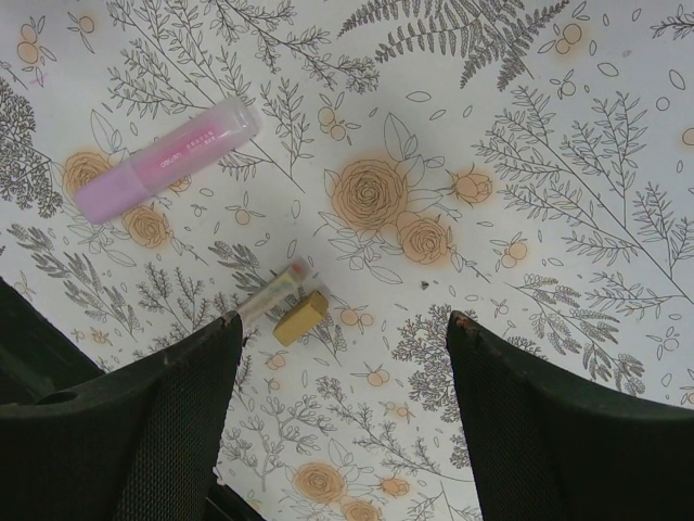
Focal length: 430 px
the fat pink marker - width:
2 centimetres
d(the fat pink marker at 225,125, the tiny yellowish-brown block at 309,312):
11 centimetres
camera range to the tiny yellowish-brown block:
25 centimetres
